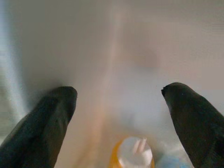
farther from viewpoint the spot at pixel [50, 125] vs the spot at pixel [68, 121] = the spot at pixel [68, 121]
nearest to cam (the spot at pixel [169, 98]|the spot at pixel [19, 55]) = the spot at pixel [19, 55]
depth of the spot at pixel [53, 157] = 68mm
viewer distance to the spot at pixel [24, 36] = 61mm
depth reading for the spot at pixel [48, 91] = 81mm
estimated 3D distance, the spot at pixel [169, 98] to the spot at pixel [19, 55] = 88mm
